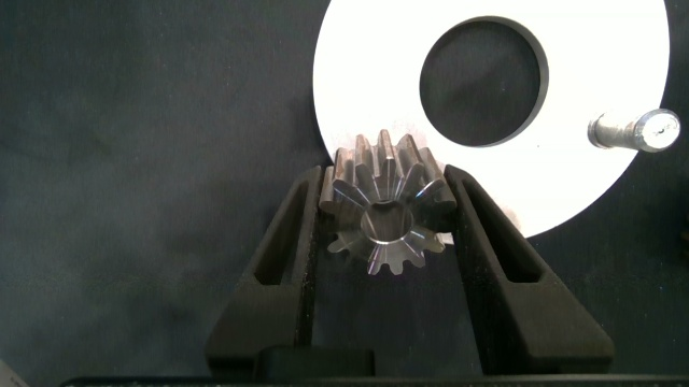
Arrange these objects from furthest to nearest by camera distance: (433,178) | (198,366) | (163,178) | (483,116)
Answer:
(198,366), (163,178), (483,116), (433,178)

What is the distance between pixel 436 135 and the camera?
0.471 feet

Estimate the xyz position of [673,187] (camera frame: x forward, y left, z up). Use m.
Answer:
(0.147, -0.137, 0.003)

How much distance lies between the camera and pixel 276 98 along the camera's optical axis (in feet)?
0.502

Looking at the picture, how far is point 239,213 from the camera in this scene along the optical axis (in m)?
0.167

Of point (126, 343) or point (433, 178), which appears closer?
point (433, 178)

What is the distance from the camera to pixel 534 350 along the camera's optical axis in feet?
0.205

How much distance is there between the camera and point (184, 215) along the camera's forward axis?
0.559 feet

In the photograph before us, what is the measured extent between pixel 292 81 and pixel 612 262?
6.44 inches

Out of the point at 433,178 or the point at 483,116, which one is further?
the point at 483,116

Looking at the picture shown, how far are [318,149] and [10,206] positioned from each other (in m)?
0.163

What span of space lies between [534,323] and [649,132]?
88 millimetres

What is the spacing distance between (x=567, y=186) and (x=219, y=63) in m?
0.157

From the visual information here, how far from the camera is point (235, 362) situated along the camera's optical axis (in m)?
0.063

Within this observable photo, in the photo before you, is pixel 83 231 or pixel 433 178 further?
pixel 83 231

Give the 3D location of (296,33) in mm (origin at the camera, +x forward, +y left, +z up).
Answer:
(146, 22, 67)

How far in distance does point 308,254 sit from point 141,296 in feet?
0.478

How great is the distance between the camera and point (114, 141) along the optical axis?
0.541ft

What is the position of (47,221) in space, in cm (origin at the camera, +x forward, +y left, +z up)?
(17.8, 15.5, -1.4)

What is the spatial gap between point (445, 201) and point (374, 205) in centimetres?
2.1

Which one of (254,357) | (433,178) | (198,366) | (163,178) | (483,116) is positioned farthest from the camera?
(198,366)

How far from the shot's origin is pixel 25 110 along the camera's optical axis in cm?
16.5

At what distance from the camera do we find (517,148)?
14.2cm
